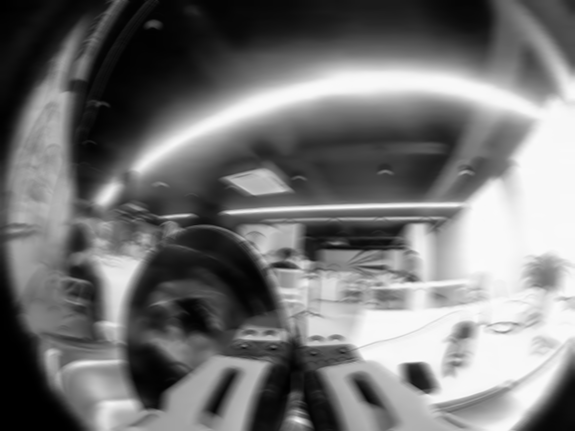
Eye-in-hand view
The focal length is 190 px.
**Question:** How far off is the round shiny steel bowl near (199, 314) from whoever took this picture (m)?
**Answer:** 0.15 metres

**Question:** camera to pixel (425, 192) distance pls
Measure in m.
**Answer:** 3.50 metres

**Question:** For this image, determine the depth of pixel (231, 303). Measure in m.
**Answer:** 0.15 metres

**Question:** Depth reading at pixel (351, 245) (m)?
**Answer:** 5.18 metres

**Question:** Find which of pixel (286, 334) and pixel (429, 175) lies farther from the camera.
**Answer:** Pixel (429, 175)

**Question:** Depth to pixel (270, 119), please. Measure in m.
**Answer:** 2.19 metres

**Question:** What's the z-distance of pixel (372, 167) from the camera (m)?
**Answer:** 3.01 metres

